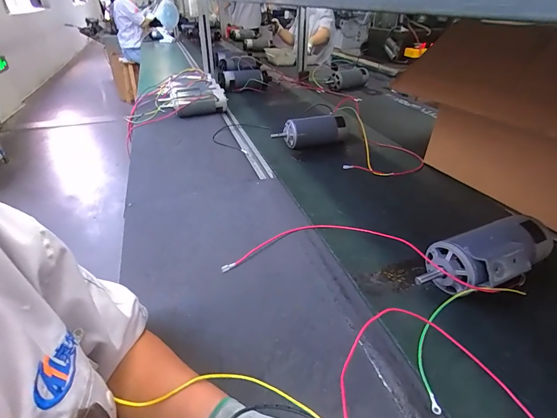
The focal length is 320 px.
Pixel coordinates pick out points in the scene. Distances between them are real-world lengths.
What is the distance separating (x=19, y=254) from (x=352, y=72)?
5.328ft

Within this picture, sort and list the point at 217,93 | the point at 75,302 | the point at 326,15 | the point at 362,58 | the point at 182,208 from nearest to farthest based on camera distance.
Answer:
the point at 75,302 < the point at 182,208 < the point at 217,93 < the point at 362,58 < the point at 326,15

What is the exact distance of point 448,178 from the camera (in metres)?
0.795

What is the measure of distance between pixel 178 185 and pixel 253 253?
31.3 centimetres

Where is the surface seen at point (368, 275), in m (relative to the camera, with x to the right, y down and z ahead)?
(0.144, 0.106, 0.521)

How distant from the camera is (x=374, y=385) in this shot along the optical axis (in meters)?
0.378

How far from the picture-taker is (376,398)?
1.204 feet

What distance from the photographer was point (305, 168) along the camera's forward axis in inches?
34.19

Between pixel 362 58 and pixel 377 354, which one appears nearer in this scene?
pixel 377 354

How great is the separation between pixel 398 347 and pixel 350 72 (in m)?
1.455

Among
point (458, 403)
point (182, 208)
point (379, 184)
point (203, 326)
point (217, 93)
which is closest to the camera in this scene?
point (458, 403)

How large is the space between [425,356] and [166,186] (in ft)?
2.038

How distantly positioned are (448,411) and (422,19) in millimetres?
1706

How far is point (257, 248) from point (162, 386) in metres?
0.294

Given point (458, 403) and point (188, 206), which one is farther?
point (188, 206)

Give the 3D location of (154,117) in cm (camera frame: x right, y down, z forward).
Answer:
(-47.6, -35.1, 121.7)

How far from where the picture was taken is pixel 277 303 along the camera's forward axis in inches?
18.81

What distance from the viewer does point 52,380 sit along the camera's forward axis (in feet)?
0.640

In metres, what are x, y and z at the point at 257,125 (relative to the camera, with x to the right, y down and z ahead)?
(-0.073, -0.294, 1.120)

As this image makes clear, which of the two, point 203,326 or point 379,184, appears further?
point 379,184

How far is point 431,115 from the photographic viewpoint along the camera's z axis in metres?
1.240

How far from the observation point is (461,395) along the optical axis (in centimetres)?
36.7

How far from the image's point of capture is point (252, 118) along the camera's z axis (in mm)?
1185
